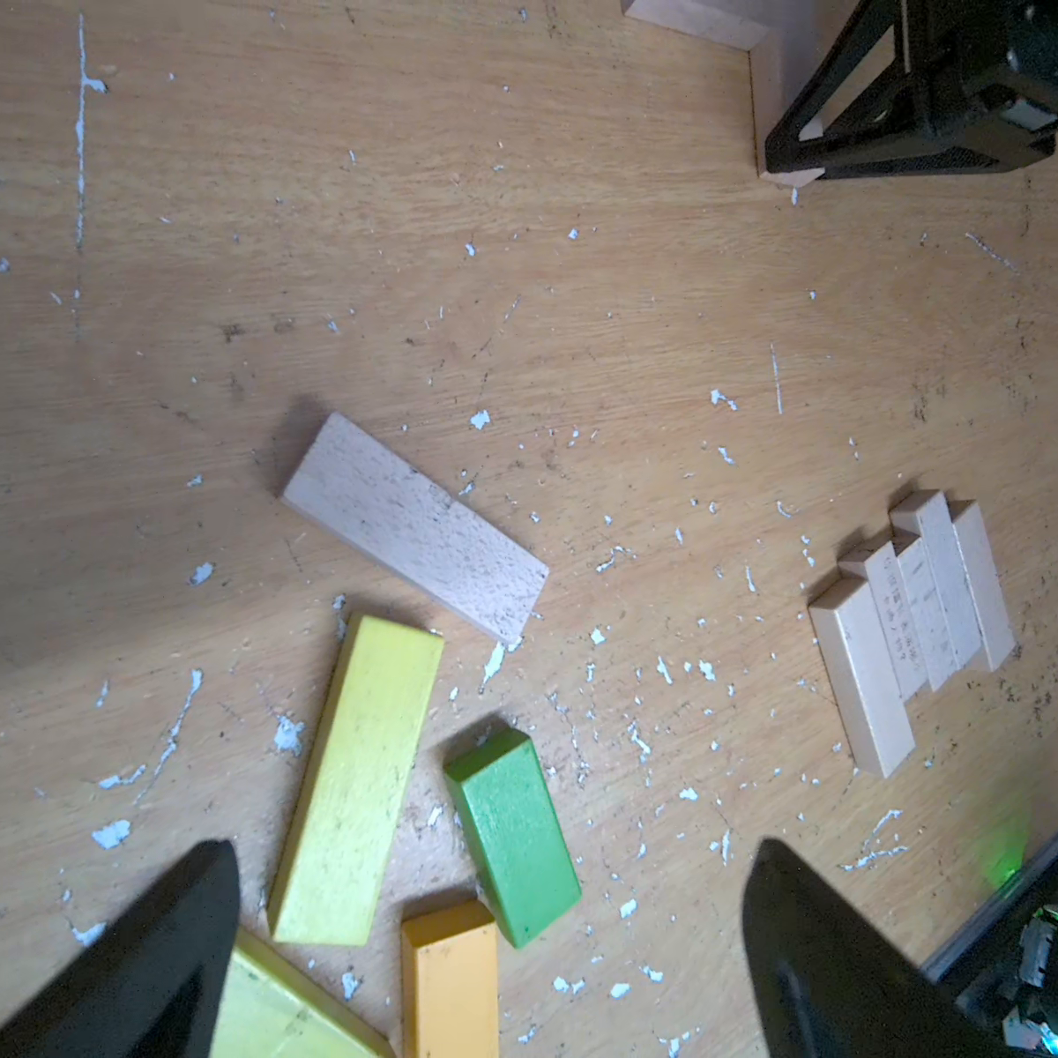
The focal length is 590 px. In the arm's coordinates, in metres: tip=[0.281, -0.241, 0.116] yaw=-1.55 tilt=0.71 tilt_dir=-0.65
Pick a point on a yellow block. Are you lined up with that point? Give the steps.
Yellow block: at (359, 779)
Spot straight below the gripper: (331, 735)
Error right in the picture: about 0.008 m
Error up in the picture: about -0.013 m
Picture right, in the arm's axes = (cos(yaw), sin(yaw)) = (cos(-1.55), sin(-1.55)) = (0.021, -1.000)
Picture up, in the arm's axes = (-sin(yaw), cos(yaw)) = (1.000, 0.021)
Move = error right * picture right + error up * picture up = 0.008 * (0.021, -1.000) + (-0.013) * (1.000, 0.021) = (-0.013, -0.008) m
Target = tip + move = (0.281, -0.241) + (-0.013, -0.008) = (0.268, -0.249) m
Length of the move = sqrt((-0.013)^2 + (-0.008)^2) = 0.015 m
Lined up (within 0.02 m)? 0.015 < 0.02, so yes
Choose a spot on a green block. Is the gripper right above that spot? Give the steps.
Green block: at (512, 833)
Spot straight below the gripper: (331, 735)
Error right in the picture: about 0.061 m
Error up in the picture: about -0.037 m
Picture right, in the arm's axes = (cos(yaw), sin(yaw)) = (cos(-1.55), sin(-1.55)) = (0.021, -1.000)
Picture up, in the arm's axes = (-sin(yaw), cos(yaw)) = (1.000, 0.021)
Move = error right * picture right + error up * picture up = 0.061 * (0.021, -1.000) + (-0.037) * (1.000, 0.021) = (-0.036, -0.062) m
Target = tip + move = (0.281, -0.241) + (-0.036, -0.062) = (0.245, -0.303) m
Length of the move = sqrt((-0.036)^2 + (-0.062)^2) = 0.072 m
Lined up (within 0.02 m)? 0.072 >= 0.02, so no
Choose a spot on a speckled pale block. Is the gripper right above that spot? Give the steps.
Speckled pale block: at (418, 527)
Spot straight below the gripper: (331, 735)
Error right in the picture: about 0.026 m
Error up in the picture: about 0.059 m
Picture right, in the arm's axes = (cos(yaw), sin(yaw)) = (cos(-1.55), sin(-1.55)) = (0.021, -1.000)
Picture up, in the arm's axes = (-sin(yaw), cos(yaw)) = (1.000, 0.021)
Move = error right * picture right + error up * picture up = 0.026 * (0.021, -1.000) + 0.059 * (1.000, 0.021) = (0.060, -0.025) m
Target = tip + move = (0.281, -0.241) + (0.060, -0.025) = (0.341, -0.266) m
Length of the move = sqrt(0.060^2 + (-0.025)^2) = 0.065 m
Lined up (within 0.02 m)? 0.065 >= 0.02, so no
